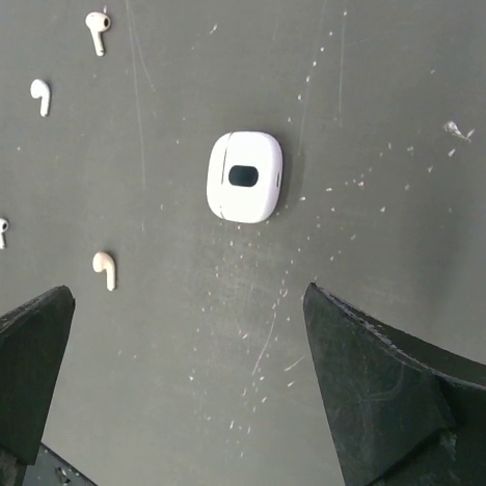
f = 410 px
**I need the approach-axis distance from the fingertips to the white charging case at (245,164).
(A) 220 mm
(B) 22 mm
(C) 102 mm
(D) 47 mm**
C

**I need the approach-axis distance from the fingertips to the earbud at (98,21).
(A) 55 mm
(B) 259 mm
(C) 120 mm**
B

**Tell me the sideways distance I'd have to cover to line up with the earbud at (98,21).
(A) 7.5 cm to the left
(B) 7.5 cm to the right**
A

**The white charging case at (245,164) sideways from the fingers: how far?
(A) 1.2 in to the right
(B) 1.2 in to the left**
A

